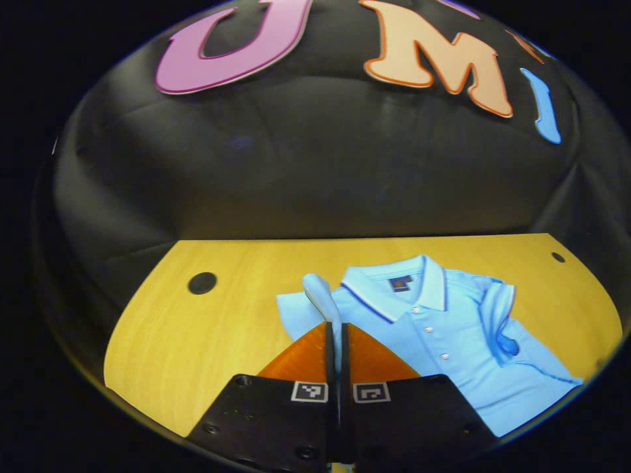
Camera-to-sleeve near (321,296) range?
Answer:
16.2 centimeters or so.
Camera-to-shirt near (444,341) range?
Answer:
Its depth is about 18.9 centimeters.
dist the sleeve near (321,296) to the shirt near (444,341)?
Answer:
Somewhere around 17.7 centimeters.
Can you tell me which is farther away, the table near (181,341) or point (453,376)?
Answer:
I'd go with the table near (181,341).
farther from camera: point (309,188) or point (422,278)?
Answer:
Point (309,188) is further.
Point (405,188) nearer to the lens than point (467,372)?
Answer:
no
What's the z-distance of point (213,240) from the camera?
Answer:
Maybe 41.2 centimeters.
